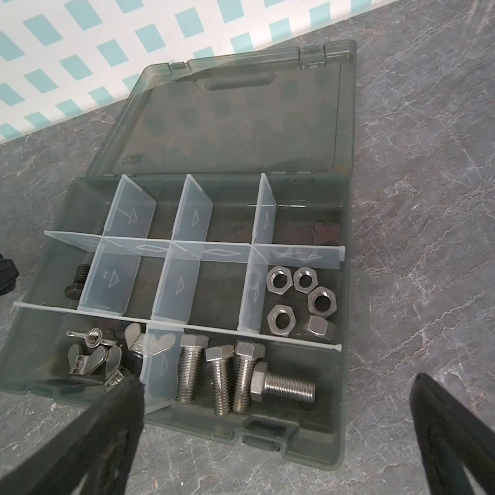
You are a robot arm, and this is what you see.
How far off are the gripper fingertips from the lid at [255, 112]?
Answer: 32.0 centimetres
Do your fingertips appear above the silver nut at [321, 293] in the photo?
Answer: No
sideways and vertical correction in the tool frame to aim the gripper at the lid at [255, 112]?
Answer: Left: 2.3 centimetres and up: 6.1 centimetres
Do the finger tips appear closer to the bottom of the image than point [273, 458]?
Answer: No
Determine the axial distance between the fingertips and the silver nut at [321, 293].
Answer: 13.2 centimetres
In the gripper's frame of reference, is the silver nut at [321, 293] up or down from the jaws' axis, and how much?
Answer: Down: 6.2 centimetres
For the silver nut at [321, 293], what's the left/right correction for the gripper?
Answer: Right: 4.1 centimetres
